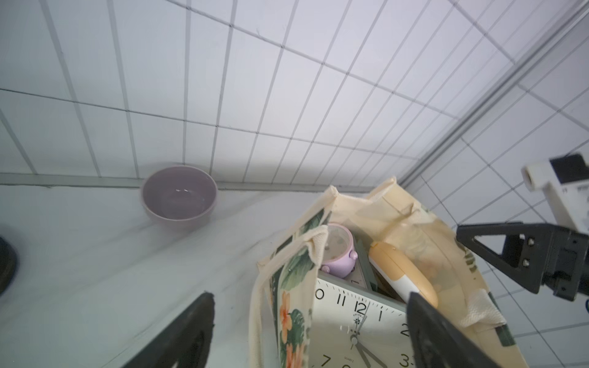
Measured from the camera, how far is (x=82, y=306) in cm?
26.6

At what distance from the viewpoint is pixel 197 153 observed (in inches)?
16.89

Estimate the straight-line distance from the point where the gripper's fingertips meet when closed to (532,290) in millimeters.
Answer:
252

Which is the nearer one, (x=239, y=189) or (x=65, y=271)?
(x=65, y=271)

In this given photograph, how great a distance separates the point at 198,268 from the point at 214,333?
0.096 m

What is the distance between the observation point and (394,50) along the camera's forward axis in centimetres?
40.1

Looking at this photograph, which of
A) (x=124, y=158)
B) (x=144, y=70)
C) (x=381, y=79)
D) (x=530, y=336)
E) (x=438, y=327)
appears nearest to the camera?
(x=438, y=327)

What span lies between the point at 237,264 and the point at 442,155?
2.278 feet

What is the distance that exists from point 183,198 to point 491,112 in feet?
2.634

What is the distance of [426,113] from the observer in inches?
22.44

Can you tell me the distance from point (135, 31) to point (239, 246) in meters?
0.340

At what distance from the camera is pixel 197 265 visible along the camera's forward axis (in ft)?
1.146

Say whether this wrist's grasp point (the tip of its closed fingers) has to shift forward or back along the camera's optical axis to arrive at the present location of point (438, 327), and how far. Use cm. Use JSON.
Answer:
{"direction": "back", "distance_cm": 2.3}

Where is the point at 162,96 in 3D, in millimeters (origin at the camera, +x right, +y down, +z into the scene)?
(-229, -134, 332)

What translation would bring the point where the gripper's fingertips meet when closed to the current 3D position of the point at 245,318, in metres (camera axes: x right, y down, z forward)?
(-0.097, 0.152, 0.238)

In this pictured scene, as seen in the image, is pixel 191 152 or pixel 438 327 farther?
pixel 191 152

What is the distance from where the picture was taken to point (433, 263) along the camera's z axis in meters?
0.294

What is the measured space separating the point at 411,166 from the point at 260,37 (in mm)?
648

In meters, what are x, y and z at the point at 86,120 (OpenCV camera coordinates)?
(-0.340, -0.094, 0.322)

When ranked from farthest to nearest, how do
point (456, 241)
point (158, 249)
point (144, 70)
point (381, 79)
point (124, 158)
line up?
point (381, 79), point (124, 158), point (158, 249), point (144, 70), point (456, 241)

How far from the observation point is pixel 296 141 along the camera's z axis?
0.495 m

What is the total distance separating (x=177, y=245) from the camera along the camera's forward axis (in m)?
0.356

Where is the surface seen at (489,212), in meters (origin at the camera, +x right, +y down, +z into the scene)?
(0.513, 0.073, 0.575)

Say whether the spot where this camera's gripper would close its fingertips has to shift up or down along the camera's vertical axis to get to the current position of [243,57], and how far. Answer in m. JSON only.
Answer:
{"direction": "up", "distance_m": 0.241}

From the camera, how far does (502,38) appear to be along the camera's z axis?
457 millimetres

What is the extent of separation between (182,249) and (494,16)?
72.5 centimetres

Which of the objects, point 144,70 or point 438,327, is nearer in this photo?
point 438,327
